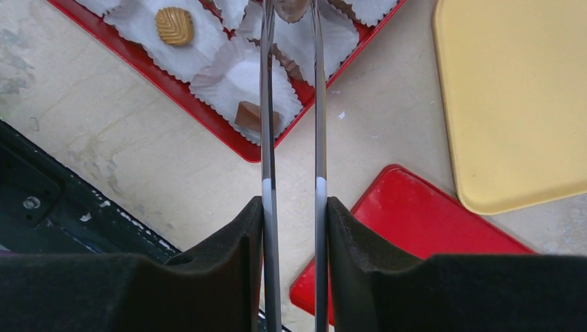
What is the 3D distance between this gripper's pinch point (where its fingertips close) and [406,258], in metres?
0.081

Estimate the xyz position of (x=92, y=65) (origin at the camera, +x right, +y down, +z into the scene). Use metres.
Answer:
(-0.186, -0.095, 0.267)

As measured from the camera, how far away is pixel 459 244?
319 mm

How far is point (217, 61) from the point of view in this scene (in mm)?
242

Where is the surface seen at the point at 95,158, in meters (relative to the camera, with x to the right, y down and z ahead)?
(-0.204, -0.013, 0.299)

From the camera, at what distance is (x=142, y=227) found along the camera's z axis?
0.325 meters

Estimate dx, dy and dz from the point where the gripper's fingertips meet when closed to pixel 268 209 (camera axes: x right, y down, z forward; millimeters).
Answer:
(-11, 0, -27)

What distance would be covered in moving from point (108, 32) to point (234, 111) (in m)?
0.109

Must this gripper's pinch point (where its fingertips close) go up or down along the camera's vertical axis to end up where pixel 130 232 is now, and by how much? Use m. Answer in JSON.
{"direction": "down", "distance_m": 0.052}

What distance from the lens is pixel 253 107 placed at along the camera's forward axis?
261mm

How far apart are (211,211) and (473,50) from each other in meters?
0.288

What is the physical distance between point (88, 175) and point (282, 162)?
0.660 ft

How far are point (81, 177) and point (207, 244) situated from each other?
0.296 m

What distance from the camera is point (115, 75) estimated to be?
0.269m

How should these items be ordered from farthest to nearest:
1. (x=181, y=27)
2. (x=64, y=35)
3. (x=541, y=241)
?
(x=541, y=241) > (x=64, y=35) > (x=181, y=27)

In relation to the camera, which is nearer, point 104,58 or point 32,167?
point 104,58

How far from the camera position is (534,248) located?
0.321 meters

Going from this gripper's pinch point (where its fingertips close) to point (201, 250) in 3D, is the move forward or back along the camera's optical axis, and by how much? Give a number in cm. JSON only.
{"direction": "back", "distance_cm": 6.8}

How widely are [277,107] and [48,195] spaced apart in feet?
0.835

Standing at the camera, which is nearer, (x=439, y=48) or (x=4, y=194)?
(x=439, y=48)

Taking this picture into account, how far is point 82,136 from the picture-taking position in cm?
29.1

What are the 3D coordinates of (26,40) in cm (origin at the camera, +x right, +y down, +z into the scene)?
(-23.8, -11.4, 26.0)

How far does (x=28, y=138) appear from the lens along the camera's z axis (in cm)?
29.4

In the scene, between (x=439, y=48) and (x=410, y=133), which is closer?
(x=439, y=48)

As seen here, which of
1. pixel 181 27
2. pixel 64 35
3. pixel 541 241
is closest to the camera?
pixel 181 27

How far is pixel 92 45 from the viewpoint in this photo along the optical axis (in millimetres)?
260

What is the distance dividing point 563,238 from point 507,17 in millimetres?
238
